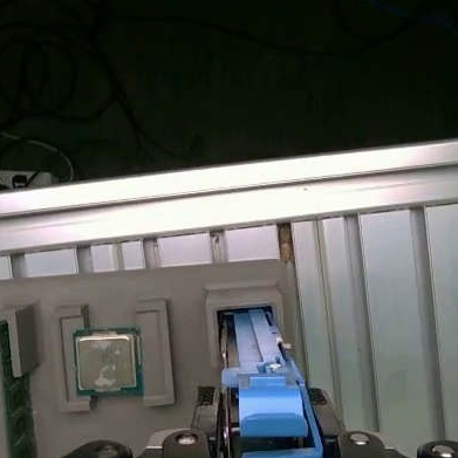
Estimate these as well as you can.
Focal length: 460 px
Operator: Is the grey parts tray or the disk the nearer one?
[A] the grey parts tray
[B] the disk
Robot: [B]
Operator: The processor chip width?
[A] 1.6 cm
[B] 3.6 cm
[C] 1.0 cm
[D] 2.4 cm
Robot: [B]
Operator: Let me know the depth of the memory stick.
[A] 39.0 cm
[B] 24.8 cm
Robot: [B]
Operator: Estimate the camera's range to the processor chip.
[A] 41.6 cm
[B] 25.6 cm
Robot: [B]
